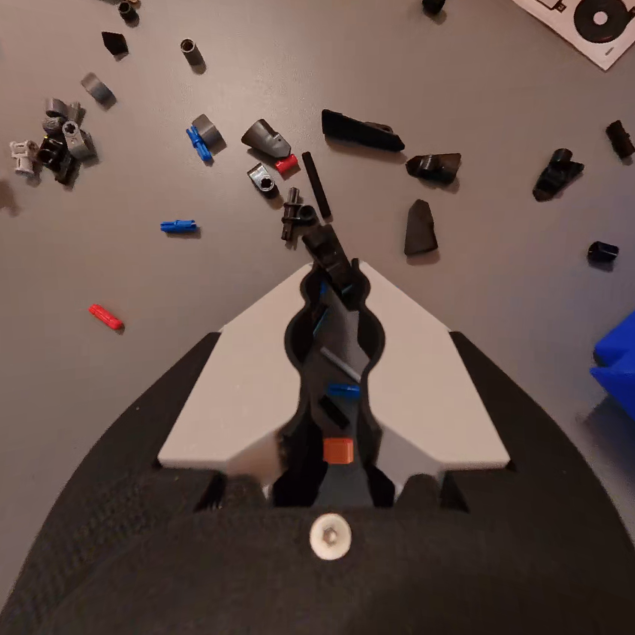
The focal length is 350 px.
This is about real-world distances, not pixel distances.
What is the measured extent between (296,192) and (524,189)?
0.103 meters

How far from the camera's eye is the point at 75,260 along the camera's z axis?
0.545 ft

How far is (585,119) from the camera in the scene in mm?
146

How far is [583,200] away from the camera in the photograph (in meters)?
0.145

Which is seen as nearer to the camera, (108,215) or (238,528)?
(238,528)

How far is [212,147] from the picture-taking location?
0.162 metres

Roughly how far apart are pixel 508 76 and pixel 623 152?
2.41 inches

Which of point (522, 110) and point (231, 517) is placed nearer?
point (231, 517)

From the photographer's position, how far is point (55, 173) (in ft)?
0.553

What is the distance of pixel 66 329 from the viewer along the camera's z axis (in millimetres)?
165

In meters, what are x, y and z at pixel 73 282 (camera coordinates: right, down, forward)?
(-0.113, -0.017, 0.166)

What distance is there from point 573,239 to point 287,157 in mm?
132

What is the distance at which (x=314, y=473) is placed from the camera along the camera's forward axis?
152 millimetres

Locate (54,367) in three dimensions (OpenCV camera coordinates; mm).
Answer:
(-119, 22, 165)

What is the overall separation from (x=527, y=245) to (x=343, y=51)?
0.126 m

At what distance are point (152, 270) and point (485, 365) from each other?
0.145 m

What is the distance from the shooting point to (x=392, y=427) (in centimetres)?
7.0

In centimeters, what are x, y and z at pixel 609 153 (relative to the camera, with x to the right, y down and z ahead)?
(13.1, -7.4, 14.4)

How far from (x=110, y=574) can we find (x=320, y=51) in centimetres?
19.8

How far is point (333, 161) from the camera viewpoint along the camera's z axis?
6.16 inches

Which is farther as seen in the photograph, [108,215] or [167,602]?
[108,215]
